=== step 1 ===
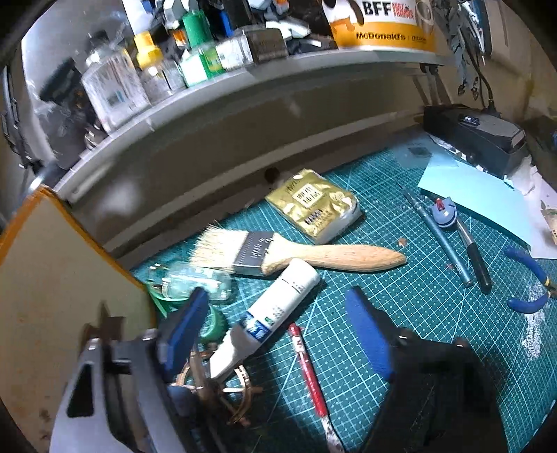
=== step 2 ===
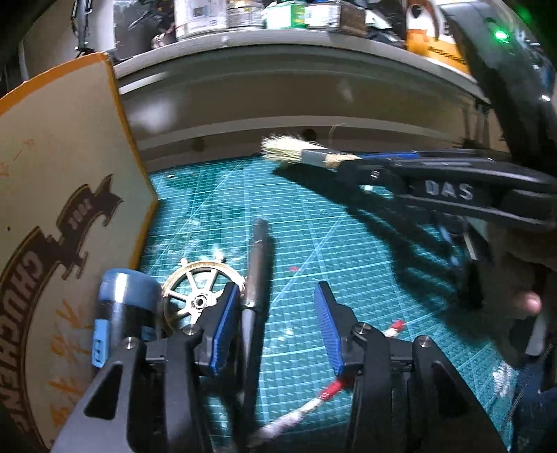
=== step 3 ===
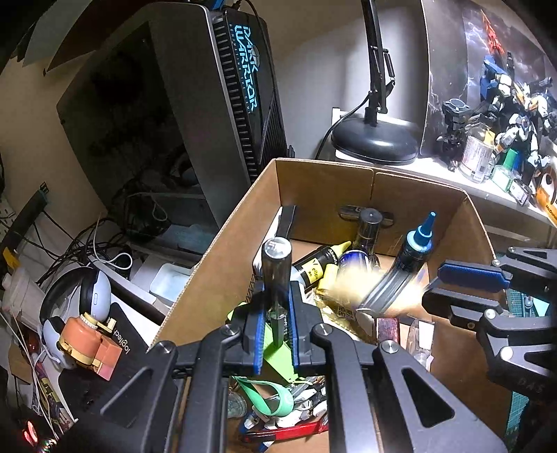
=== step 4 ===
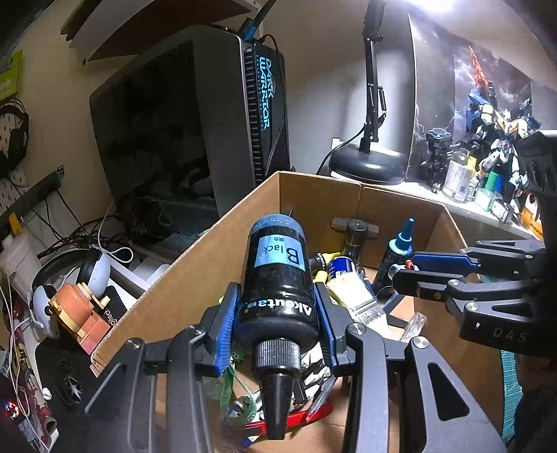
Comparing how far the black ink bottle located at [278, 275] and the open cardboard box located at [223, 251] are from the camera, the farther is the open cardboard box.
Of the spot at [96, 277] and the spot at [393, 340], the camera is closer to the spot at [393, 340].
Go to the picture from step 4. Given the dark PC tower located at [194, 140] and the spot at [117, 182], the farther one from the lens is the spot at [117, 182].
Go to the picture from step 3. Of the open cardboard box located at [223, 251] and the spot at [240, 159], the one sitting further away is the spot at [240, 159].
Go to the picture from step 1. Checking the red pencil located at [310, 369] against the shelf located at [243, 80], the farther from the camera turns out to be the shelf.
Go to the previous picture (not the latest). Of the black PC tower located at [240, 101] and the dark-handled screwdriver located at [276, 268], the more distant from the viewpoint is the black PC tower.
